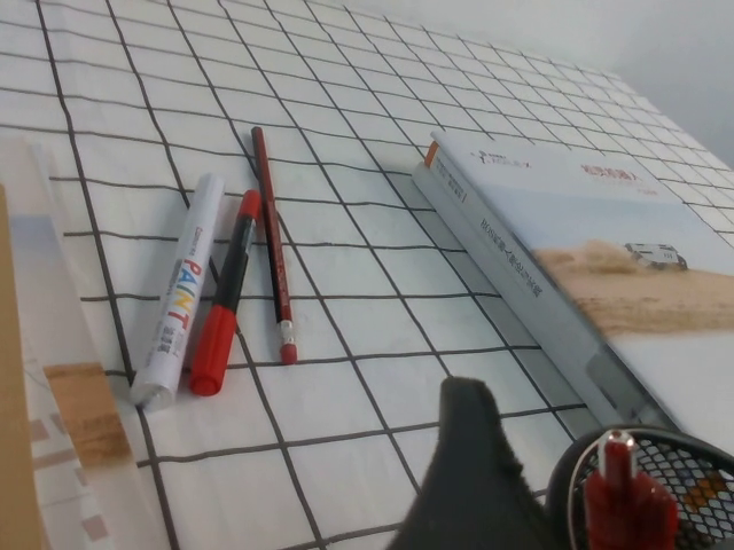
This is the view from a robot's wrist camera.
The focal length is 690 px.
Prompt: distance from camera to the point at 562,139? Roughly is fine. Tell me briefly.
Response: Approximately 0.64 m.

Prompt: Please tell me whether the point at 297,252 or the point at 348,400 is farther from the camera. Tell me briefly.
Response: The point at 297,252, by depth.

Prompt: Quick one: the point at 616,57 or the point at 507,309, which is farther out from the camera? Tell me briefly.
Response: It would be the point at 616,57.

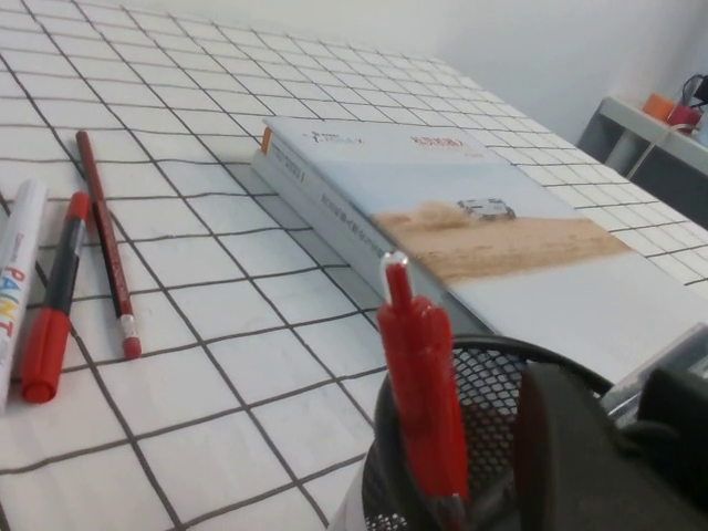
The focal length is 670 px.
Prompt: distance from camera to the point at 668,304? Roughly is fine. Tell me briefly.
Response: Approximately 0.42 m.

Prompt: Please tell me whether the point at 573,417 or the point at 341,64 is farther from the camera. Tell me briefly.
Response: The point at 341,64, by depth.

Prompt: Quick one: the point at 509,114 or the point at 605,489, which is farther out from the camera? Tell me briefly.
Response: It would be the point at 509,114.

